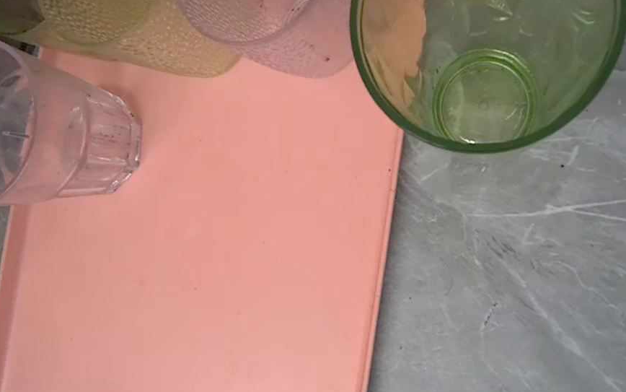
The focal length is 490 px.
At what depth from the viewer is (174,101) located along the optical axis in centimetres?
34.2

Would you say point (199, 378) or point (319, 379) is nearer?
point (319, 379)

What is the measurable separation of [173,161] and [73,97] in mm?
69

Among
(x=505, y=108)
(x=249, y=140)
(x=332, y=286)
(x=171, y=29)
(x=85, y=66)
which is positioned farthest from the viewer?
(x=85, y=66)

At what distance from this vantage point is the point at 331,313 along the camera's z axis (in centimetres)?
29.6

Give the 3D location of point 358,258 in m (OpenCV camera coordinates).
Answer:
(0.029, 0.034, 0.292)

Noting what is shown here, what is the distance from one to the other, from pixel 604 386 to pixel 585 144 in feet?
0.398

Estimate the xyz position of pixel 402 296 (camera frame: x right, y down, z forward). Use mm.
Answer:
(54, 55, 285)

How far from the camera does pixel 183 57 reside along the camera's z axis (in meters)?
0.272

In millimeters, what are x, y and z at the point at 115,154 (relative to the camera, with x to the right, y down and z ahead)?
(-125, -26, 330)

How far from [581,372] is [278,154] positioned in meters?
0.211

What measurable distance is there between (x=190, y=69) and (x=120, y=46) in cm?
5.6

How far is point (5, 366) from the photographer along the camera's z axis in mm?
379

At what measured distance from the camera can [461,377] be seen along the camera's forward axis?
27.1 cm

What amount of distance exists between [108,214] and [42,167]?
0.078 m

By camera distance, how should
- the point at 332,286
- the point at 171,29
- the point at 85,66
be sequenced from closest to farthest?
1. the point at 171,29
2. the point at 332,286
3. the point at 85,66

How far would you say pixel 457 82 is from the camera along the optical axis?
0.276 m

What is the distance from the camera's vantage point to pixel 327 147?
11.87 inches

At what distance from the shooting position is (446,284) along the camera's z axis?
276 mm

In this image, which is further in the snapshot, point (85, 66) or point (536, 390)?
point (85, 66)

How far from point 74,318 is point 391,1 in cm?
30.5

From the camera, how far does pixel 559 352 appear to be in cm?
25.3

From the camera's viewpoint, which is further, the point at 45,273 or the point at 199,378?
the point at 45,273
